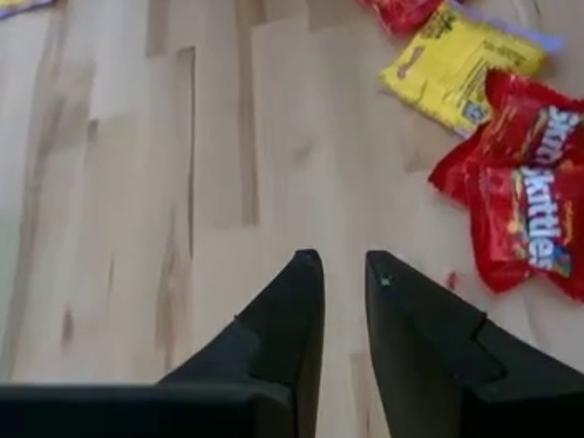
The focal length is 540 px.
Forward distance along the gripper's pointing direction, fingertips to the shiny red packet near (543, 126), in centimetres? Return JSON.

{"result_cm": 16.3}

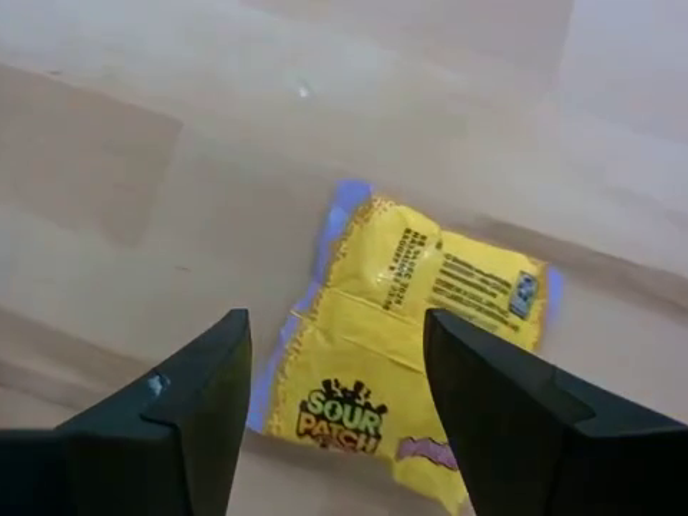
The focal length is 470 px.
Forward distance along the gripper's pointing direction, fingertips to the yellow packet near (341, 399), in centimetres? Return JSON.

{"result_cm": 1.2}

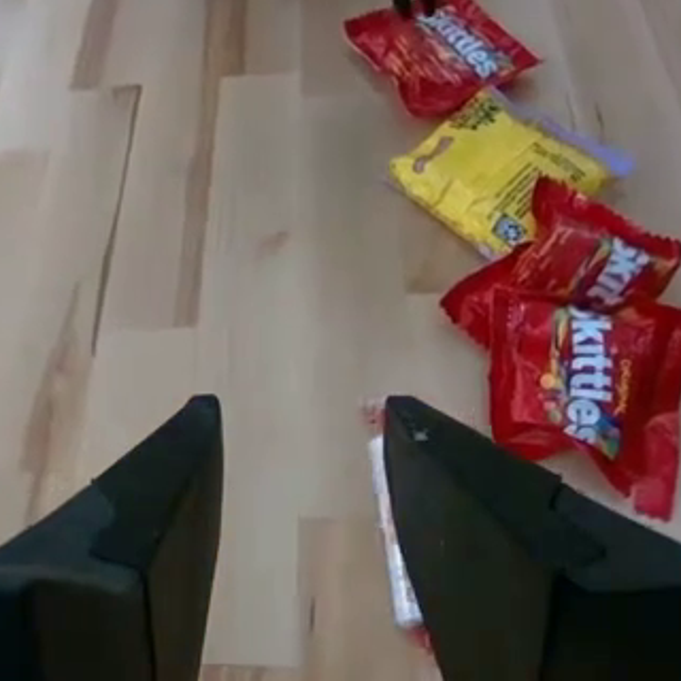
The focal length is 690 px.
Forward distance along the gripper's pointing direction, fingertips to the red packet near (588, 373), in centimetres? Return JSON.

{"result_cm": 12.0}

